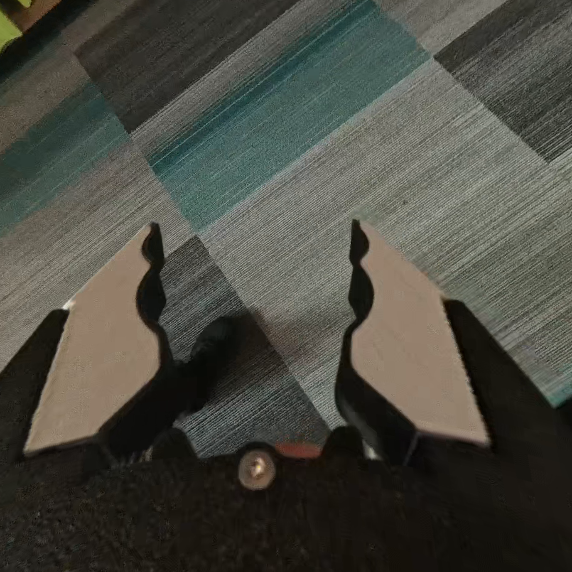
Next: the spot at column 546, row 159 or the spot at column 144, row 4, which is closer to the camera? spot at column 546, row 159
Do you think the spot at column 259, row 156 or the spot at column 365, row 557 is closer to the camera? spot at column 365, row 557
How far away from the viewer does the spot at column 13, row 274 sit (cm)? Number only. 112.2
At what distance from the camera does the spot at column 163, row 102 appear (cm)? Number only. 109.5
